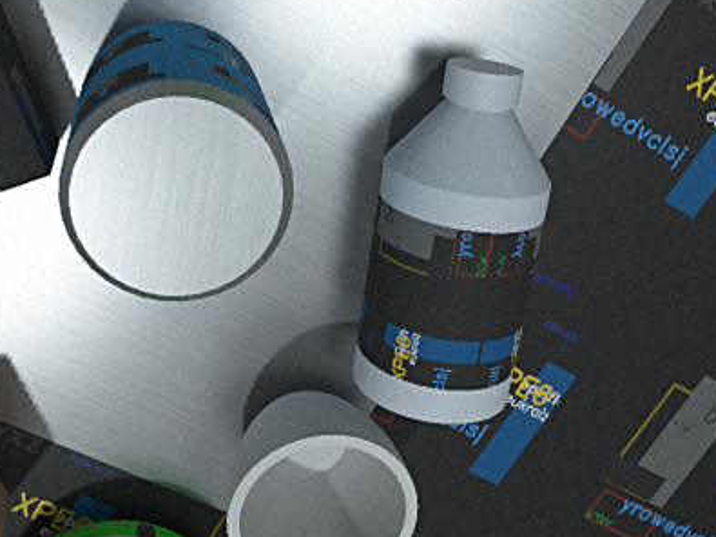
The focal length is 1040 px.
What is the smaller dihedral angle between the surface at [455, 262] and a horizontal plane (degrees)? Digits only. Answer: 16
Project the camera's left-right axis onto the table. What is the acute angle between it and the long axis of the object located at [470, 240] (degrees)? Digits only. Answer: 82
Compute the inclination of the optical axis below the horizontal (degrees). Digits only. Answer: 64
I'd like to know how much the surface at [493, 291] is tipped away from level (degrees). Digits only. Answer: 14
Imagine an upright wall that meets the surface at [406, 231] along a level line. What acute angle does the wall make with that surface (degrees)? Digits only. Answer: 37
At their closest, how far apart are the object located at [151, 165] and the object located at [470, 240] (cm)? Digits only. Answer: 4.8
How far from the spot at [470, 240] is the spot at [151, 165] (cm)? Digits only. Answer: 13.3
